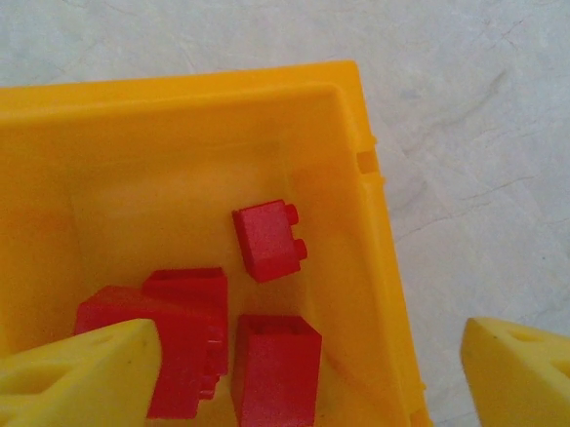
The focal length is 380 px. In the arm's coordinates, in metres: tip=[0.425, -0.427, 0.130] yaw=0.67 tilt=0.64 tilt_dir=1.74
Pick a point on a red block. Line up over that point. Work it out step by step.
Red block: at (269, 249)
Spot straight below the gripper: (240, 286)
Offset right in the image ≈ 0.009 m
Offset up in the image ≈ 0.019 m
Image right, in the arm's axes = (cos(yaw), sin(yaw)) = (cos(0.67), sin(0.67)) = (0.784, 0.621)
Image up, in the arm's axes = (-sin(yaw), cos(yaw)) = (-0.621, 0.784)
Move = offset right * image right + offset up * image up = 0.009 * (0.784, 0.621) + 0.019 * (-0.621, 0.784) = (-0.005, 0.020) m
Target = tip + move = (0.425, -0.427) + (-0.005, 0.020) = (0.420, -0.407) m
Length of the move = sqrt((-0.005)^2 + 0.020^2) = 0.021 m
Lined up to begin with (within 0.02 m)? 0.021 >= 0.02, so no
